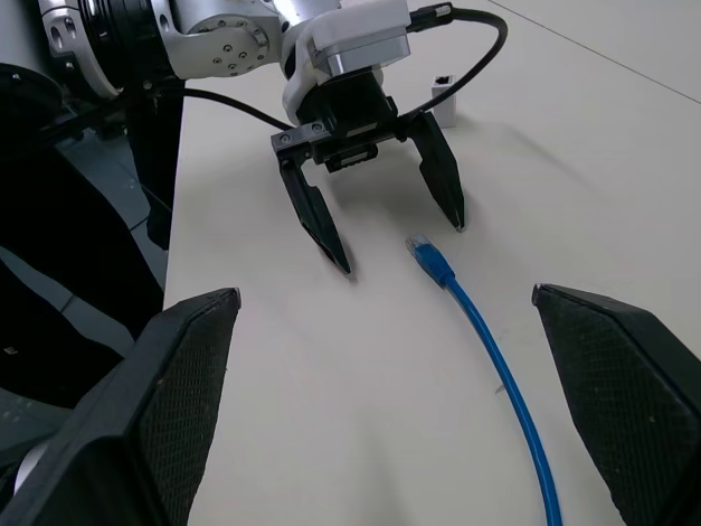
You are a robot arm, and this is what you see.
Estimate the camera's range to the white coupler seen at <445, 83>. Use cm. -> 32.3 centimetres
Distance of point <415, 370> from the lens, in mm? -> 209 millimetres
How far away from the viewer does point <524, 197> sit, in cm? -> 27.7 centimetres
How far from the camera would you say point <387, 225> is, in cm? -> 28.2 centimetres
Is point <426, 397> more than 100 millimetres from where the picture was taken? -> yes
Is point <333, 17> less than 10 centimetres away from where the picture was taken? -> no
